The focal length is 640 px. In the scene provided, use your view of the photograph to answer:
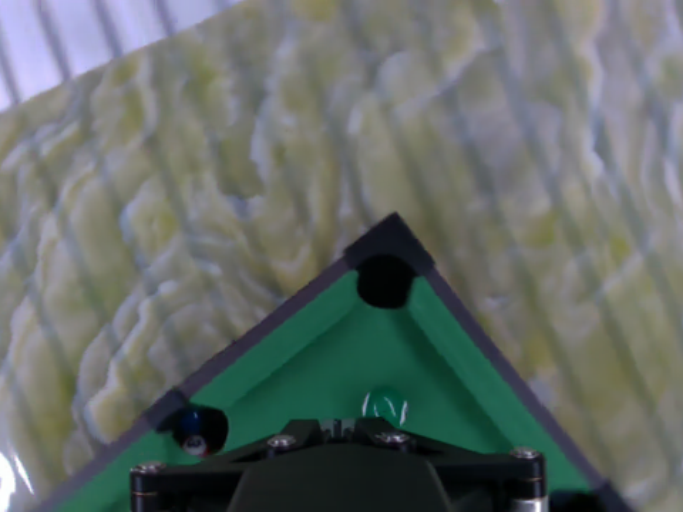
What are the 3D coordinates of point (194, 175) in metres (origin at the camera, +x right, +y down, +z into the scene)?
(-0.103, -0.056, 0.452)

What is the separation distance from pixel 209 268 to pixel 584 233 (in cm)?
25.7

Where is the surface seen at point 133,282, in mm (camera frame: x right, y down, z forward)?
(-148, 19, 458)

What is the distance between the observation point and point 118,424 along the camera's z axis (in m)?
0.459

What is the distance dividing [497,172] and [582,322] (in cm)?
11.5

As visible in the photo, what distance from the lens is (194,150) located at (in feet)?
1.483

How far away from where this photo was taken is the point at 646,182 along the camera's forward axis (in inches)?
16.80

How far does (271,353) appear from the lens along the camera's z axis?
0.374 m

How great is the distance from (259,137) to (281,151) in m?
0.018

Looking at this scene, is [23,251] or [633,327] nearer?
[633,327]

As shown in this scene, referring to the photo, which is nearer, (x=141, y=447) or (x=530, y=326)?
(x=141, y=447)

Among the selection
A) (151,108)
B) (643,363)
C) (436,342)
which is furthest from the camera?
(151,108)

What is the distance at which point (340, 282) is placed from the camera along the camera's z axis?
37.2 centimetres

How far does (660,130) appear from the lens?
1.397 ft

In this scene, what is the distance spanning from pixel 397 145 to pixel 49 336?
28.3 cm

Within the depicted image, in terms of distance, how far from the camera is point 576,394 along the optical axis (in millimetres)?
431

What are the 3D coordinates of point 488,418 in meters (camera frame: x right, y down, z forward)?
(0.086, 0.096, 0.376)

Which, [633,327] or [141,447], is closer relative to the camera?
[141,447]

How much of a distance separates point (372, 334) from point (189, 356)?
144mm

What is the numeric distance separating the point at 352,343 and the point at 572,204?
17.7cm

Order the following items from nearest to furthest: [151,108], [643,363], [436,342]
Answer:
[436,342], [643,363], [151,108]

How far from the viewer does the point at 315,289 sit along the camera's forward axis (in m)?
0.374

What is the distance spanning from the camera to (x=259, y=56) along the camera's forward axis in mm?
447
